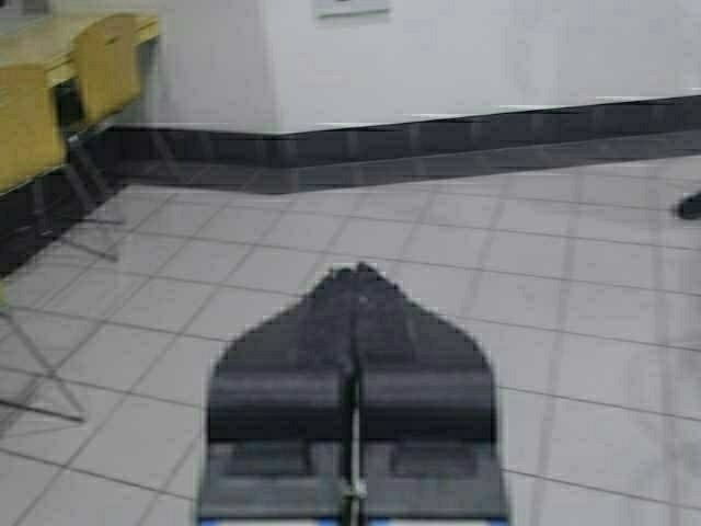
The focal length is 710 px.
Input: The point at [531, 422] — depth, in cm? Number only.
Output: 172.4
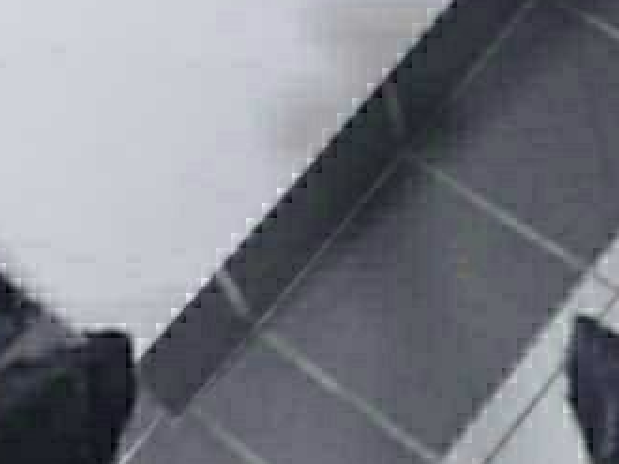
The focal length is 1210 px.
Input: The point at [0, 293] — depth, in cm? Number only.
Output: 146.6
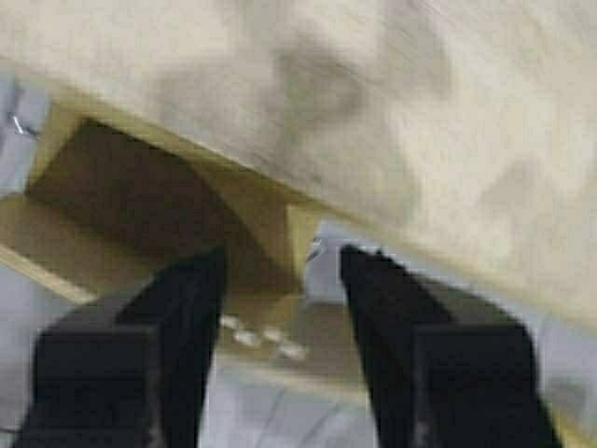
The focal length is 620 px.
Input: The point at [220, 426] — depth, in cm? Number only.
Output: 121.6
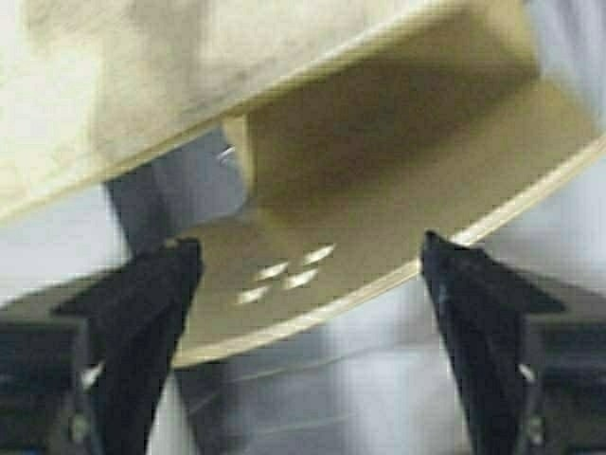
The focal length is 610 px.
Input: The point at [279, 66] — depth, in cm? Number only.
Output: 37.9
